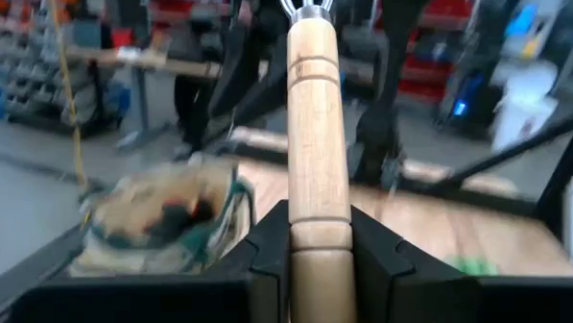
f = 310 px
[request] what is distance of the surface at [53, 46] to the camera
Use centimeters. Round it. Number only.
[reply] 234
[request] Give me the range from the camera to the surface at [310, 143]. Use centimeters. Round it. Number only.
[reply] 9
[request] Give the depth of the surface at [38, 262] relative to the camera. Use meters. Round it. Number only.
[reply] 0.62
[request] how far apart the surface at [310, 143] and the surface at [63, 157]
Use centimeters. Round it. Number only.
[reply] 287
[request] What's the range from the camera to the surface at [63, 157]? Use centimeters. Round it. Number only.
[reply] 238
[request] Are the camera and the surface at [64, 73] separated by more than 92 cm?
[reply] yes
